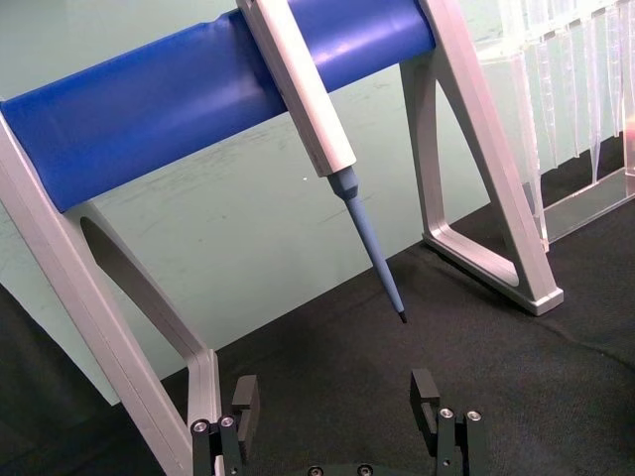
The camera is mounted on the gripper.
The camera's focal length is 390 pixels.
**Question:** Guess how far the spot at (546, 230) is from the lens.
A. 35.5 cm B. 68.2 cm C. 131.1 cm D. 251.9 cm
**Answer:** A. 35.5 cm

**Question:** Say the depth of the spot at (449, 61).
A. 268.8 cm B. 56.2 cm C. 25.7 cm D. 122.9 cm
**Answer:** C. 25.7 cm

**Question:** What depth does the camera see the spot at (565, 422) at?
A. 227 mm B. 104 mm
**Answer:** A. 227 mm

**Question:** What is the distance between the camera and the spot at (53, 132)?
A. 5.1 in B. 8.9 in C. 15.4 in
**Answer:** B. 8.9 in

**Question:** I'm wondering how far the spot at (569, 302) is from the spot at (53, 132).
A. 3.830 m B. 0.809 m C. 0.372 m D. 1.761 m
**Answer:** C. 0.372 m

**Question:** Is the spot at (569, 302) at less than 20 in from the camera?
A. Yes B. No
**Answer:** A. Yes

